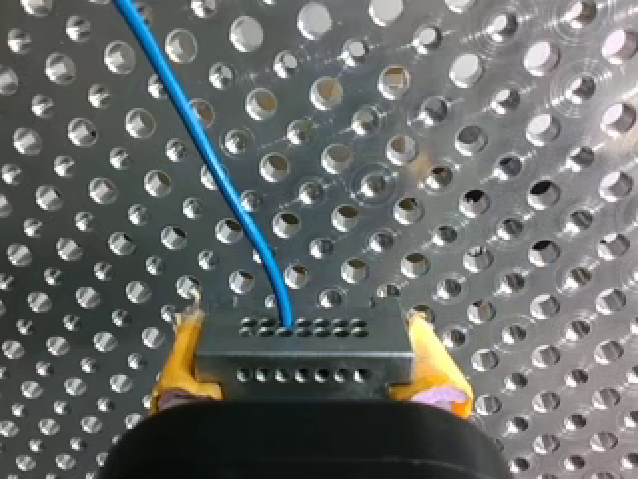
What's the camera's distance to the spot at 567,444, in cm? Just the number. 22.6
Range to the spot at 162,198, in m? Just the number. 0.199
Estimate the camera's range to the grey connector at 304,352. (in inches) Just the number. 4.4
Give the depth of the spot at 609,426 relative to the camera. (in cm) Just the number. 22.1
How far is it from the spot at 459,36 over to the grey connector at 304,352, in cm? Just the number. 10.4
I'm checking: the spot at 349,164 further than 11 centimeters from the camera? Yes.
